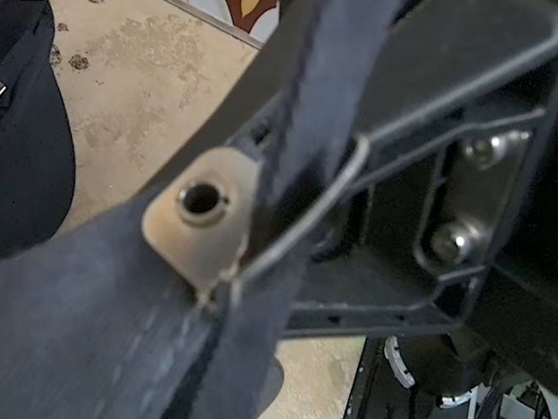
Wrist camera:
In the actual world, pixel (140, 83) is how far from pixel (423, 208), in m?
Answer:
~0.46m
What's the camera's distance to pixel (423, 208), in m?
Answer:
~0.11m
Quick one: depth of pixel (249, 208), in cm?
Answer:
~8cm
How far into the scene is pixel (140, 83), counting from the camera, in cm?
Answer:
~52cm
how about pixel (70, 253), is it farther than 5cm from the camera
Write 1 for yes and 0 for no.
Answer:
1
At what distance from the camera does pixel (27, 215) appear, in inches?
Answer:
~15in
